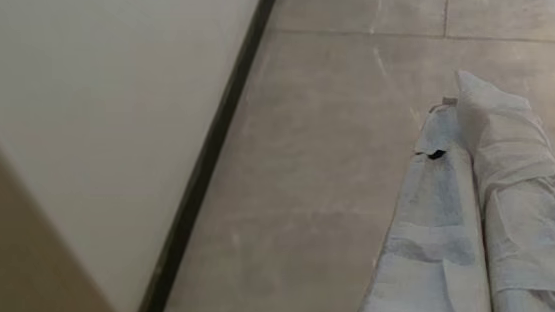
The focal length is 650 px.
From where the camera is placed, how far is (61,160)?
2.312 feet

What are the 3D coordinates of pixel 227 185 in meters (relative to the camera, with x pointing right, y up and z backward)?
(-0.074, -0.047, -1.060)

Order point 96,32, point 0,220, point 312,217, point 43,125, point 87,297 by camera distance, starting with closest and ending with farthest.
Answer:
point 0,220 → point 87,297 → point 43,125 → point 96,32 → point 312,217

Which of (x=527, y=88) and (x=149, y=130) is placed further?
(x=527, y=88)

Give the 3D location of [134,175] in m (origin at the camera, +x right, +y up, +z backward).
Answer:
(-0.171, -0.024, -0.851)

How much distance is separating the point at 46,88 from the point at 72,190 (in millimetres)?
112

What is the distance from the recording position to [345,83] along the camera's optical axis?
118.5cm

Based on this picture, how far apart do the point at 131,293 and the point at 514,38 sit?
2.710ft

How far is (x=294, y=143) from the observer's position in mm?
1102

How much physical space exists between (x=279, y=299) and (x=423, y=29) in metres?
0.637

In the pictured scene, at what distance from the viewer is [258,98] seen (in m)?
1.189

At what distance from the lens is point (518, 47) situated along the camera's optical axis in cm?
117.9

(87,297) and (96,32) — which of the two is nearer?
(87,297)

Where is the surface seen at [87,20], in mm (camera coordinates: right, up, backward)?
(-197, 145, -743)

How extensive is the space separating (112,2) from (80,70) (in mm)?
104

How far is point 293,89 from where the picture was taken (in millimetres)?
1192

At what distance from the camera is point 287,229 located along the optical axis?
0.983 m

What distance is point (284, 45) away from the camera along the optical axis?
4.206 ft

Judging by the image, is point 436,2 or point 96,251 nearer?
point 96,251

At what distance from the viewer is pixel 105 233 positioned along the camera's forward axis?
79.4 centimetres

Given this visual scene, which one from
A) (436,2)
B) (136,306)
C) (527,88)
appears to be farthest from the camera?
(436,2)

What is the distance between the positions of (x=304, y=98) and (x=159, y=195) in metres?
0.360

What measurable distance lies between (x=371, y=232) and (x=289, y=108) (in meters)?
0.309
